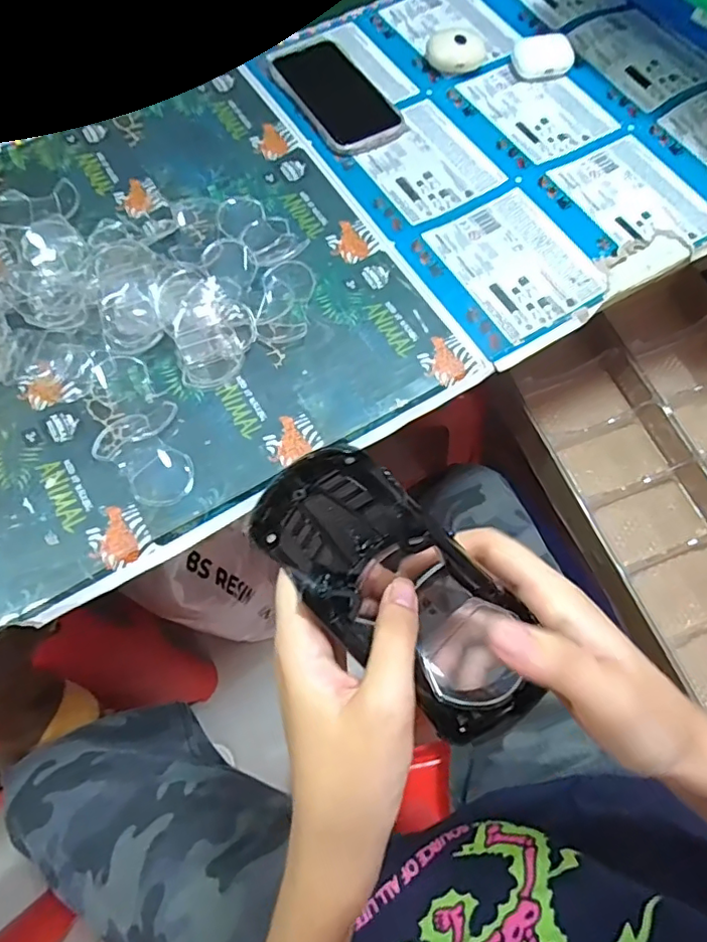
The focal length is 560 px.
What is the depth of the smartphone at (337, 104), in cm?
54.9
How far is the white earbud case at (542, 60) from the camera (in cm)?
56.2
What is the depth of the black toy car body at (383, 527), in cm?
23.3
